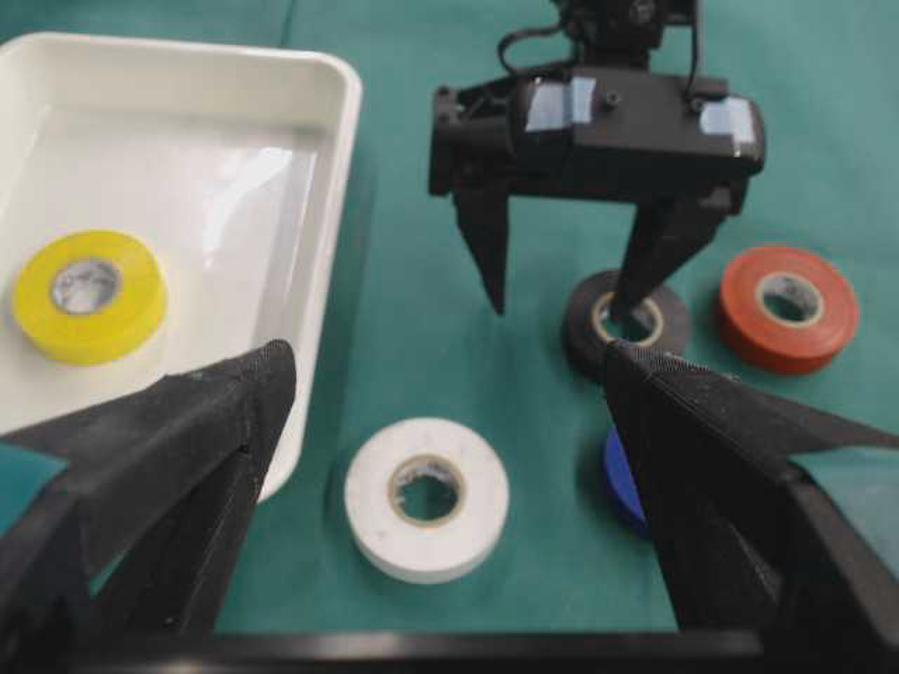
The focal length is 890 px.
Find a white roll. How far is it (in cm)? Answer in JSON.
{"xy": [416, 551], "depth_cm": 40.0}
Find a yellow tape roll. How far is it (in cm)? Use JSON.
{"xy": [89, 298], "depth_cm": 46.7}
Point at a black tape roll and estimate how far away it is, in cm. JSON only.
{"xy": [663, 315], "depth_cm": 47.3}
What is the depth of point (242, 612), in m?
0.398
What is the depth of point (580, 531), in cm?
42.5
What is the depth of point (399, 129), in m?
0.562
